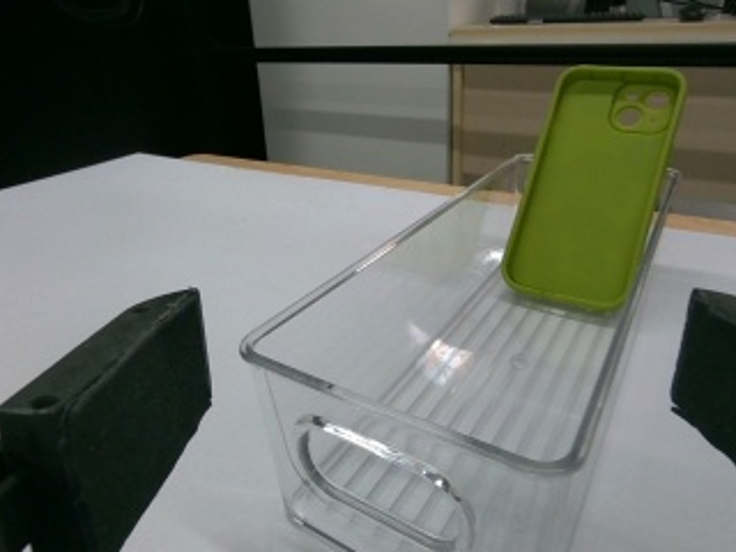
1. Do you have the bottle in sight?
Nope
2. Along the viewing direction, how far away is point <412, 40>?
144.6 centimeters, roughly.
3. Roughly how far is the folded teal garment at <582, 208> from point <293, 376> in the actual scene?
The camera can't see the folded teal garment from here.
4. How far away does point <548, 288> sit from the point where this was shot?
It's about 29.4 centimeters away.
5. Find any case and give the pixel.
<592, 187>
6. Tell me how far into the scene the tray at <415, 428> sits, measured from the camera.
Roughly 11.8 centimeters from the viewpoint.
